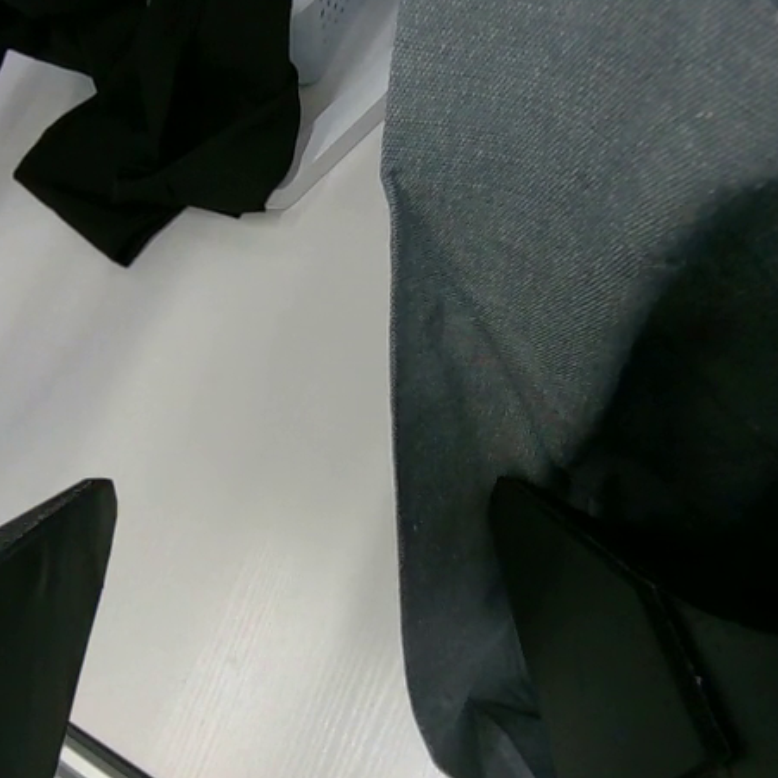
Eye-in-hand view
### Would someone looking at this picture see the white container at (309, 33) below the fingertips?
No

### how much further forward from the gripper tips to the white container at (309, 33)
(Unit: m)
0.426

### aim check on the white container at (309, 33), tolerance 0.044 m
No

